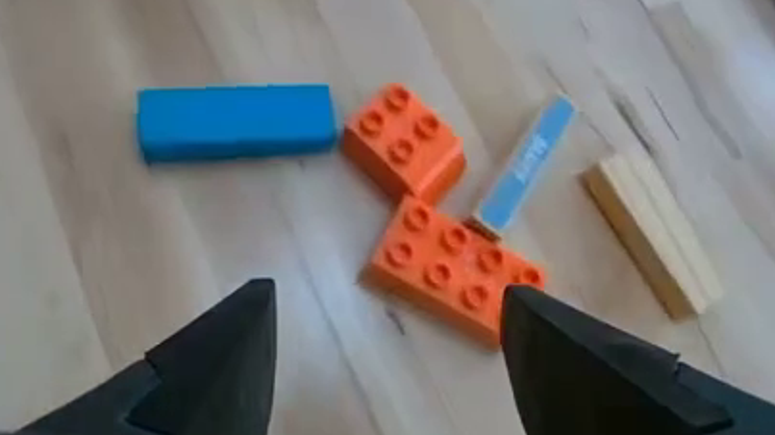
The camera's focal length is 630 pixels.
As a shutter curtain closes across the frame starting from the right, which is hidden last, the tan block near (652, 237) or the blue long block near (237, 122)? the blue long block
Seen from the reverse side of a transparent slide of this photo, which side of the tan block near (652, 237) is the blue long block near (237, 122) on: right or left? right
